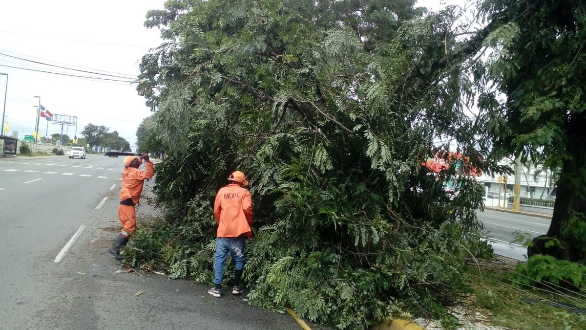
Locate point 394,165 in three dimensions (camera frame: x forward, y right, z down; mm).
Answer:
(6109, 1407, 0)

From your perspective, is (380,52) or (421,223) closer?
(421,223)

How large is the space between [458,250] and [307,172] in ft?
7.39

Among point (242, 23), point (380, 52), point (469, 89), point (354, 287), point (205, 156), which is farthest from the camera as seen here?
point (242, 23)

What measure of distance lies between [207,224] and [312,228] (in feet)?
7.07

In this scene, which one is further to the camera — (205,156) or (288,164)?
(205,156)

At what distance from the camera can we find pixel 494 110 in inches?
254

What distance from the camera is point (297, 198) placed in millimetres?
5434

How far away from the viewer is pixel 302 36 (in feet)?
32.2

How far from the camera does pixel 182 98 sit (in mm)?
6602

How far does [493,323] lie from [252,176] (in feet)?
12.9

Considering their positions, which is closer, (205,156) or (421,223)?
(421,223)

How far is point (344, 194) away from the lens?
20.1ft

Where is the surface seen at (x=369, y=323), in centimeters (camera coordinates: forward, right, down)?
(504, 87, 181)

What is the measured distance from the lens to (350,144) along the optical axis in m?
6.43

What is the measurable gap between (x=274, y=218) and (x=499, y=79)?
3.79m

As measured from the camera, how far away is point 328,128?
6.40m

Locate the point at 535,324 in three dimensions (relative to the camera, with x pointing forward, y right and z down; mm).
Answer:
(5008, 2753, 1809)

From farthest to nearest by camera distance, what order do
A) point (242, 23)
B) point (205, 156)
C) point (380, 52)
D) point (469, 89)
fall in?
1. point (242, 23)
2. point (380, 52)
3. point (205, 156)
4. point (469, 89)

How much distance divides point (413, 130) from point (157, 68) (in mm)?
4621

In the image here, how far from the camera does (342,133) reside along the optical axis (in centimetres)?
623

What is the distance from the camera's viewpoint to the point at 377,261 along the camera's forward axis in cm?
534

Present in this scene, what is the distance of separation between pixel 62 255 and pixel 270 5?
7.53m
